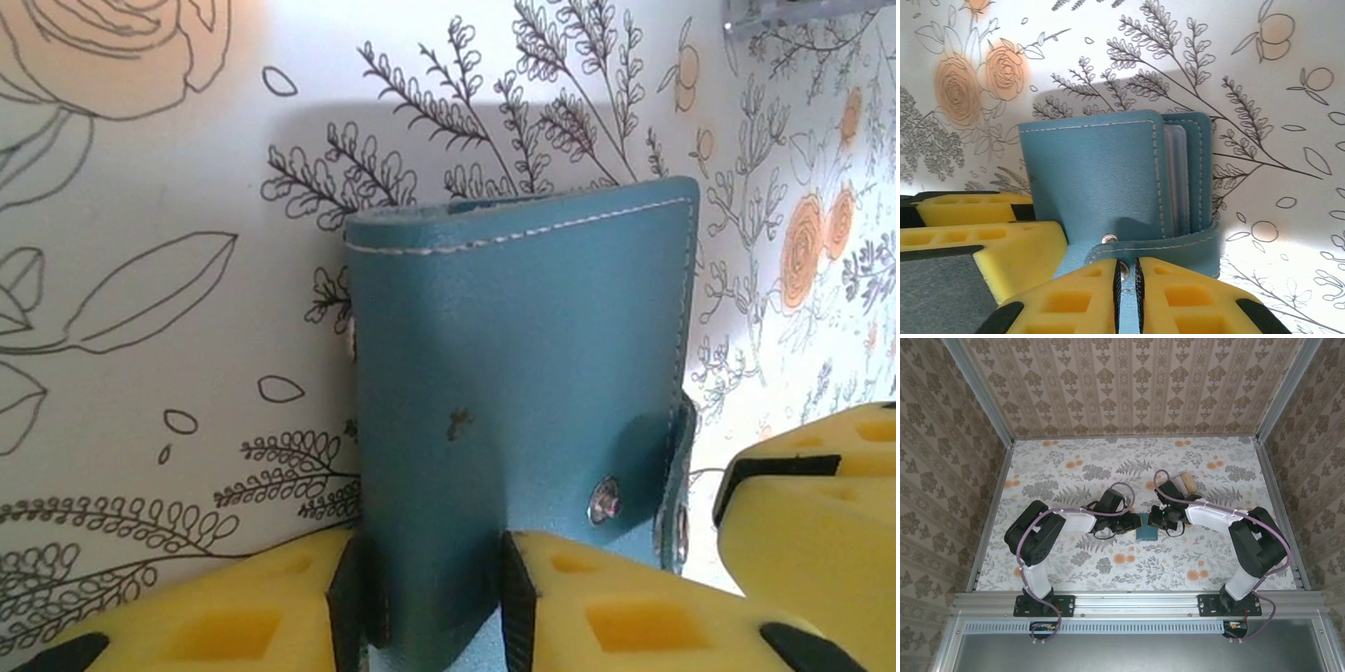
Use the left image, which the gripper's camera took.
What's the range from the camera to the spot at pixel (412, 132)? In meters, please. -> Depth: 0.089 meters.
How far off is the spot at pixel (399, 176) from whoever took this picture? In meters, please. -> Roughly 0.089 meters.
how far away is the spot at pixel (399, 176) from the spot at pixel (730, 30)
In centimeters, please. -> Approximately 10.8 centimeters.
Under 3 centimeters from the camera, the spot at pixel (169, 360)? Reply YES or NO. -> NO.
